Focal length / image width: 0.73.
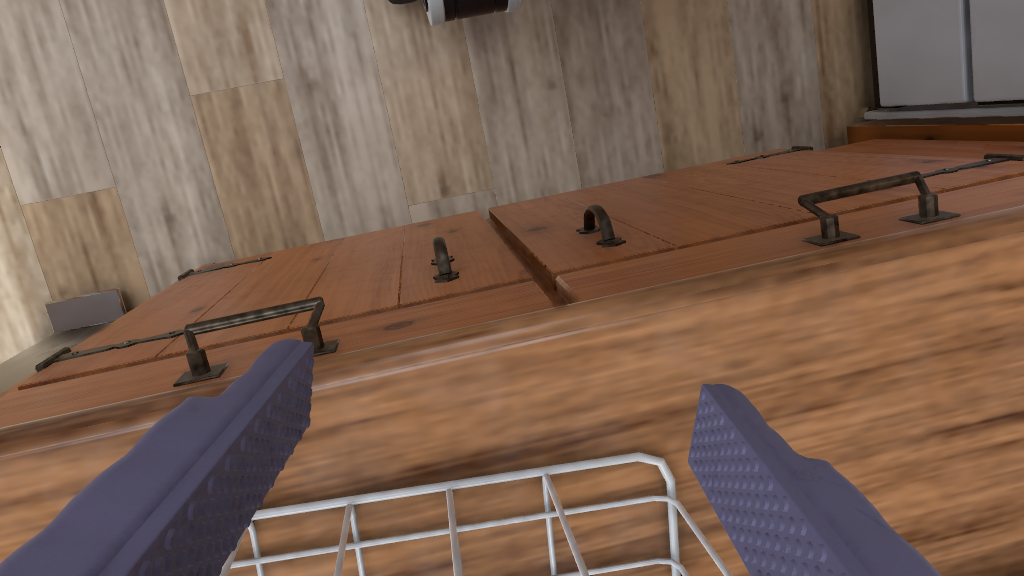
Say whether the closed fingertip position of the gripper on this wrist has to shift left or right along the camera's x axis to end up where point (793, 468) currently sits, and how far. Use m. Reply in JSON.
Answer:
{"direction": "right", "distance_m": 0.060}

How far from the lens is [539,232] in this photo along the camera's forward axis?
895 mm

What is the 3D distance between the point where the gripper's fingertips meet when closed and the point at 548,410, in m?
0.261

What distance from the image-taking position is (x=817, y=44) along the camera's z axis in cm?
136.2

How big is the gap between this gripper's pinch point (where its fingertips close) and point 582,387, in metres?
0.262

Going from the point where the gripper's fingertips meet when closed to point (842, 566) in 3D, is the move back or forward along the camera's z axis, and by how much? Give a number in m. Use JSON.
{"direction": "back", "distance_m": 0.084}

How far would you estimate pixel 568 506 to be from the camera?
0.478 metres

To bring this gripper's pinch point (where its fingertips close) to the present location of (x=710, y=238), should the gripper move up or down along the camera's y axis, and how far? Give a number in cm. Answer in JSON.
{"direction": "up", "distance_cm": 7.7}

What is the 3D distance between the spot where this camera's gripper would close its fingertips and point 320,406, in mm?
265

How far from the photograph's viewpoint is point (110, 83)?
48.18 inches

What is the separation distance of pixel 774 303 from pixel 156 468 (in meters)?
0.409

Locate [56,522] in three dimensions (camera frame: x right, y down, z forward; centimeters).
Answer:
(-6.5, 3.4, 10.8)

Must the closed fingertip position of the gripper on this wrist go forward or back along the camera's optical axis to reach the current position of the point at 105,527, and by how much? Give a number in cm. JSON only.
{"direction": "back", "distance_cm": 9.9}

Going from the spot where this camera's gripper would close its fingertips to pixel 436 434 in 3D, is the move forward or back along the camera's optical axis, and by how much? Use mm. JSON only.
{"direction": "forward", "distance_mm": 250}

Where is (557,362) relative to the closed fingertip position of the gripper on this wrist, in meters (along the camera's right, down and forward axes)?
(0.030, 0.014, 0.251)

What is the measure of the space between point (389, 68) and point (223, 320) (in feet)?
2.666

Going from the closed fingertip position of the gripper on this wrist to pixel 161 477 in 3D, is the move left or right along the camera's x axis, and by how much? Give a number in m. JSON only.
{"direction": "left", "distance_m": 0.055}

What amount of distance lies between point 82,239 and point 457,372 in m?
1.079

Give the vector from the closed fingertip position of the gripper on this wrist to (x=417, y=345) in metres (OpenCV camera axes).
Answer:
(-0.055, 0.003, 0.246)

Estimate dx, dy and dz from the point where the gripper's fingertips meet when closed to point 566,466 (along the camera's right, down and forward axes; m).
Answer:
(0.036, 0.079, 0.259)
